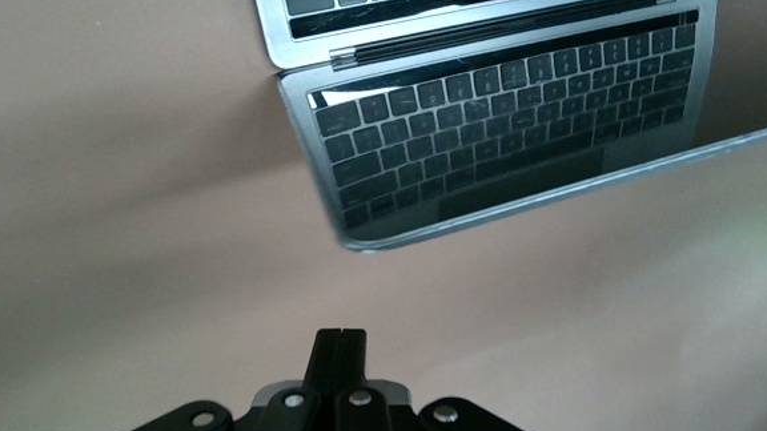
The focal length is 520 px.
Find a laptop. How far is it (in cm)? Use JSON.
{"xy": [486, 15], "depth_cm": 31.4}
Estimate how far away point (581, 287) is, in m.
0.43
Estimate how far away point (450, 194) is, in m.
0.17
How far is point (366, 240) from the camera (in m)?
0.15
